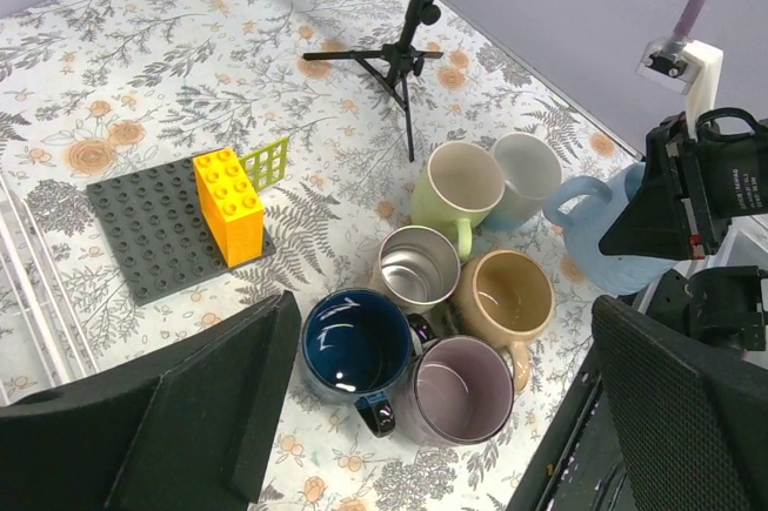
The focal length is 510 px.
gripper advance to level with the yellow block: 19.7 centimetres
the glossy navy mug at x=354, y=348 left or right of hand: left
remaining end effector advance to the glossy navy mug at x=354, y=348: 14.5 centimetres
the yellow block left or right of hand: left
